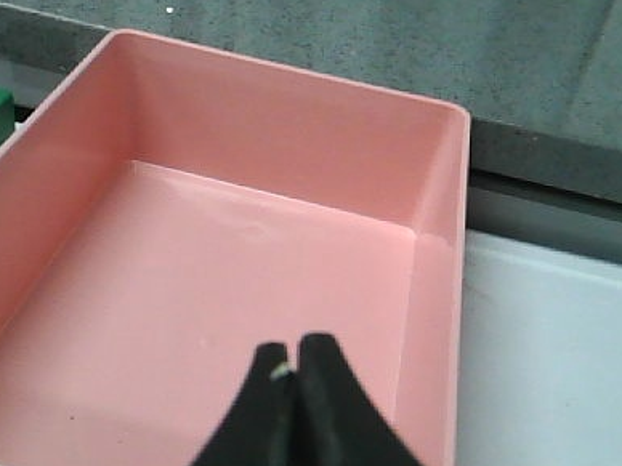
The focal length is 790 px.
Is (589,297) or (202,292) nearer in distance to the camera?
(202,292)

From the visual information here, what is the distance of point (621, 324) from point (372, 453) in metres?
0.481

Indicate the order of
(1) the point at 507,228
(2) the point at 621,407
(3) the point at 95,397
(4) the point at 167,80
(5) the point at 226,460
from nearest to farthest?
(5) the point at 226,460
(3) the point at 95,397
(2) the point at 621,407
(4) the point at 167,80
(1) the point at 507,228

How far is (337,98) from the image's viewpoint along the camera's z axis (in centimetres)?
50.0

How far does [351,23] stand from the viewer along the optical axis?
591mm

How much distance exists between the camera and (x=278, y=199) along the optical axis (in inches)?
21.75

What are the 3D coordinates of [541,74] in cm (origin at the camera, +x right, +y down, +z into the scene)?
(16.7, -11.5, 57.4)

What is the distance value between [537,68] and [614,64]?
71 millimetres

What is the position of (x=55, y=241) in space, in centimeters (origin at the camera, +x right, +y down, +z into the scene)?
(-15.2, 0.5, 46.9)

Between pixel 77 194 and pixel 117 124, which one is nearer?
pixel 77 194

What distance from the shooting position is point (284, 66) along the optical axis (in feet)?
1.624

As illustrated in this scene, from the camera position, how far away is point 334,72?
0.529 meters

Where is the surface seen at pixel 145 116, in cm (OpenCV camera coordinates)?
(-11.3, -8.0, 53.2)

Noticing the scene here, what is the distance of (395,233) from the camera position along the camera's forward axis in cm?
54.5

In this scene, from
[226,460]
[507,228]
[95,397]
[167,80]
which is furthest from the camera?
[507,228]

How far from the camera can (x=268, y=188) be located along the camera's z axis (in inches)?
21.77

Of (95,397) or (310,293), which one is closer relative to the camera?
(95,397)

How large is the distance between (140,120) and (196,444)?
0.779 ft

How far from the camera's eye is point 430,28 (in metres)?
0.606

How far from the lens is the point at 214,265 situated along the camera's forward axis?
49.1 centimetres

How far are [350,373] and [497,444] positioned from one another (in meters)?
0.360

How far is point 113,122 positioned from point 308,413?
0.453m

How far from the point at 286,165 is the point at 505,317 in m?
0.174
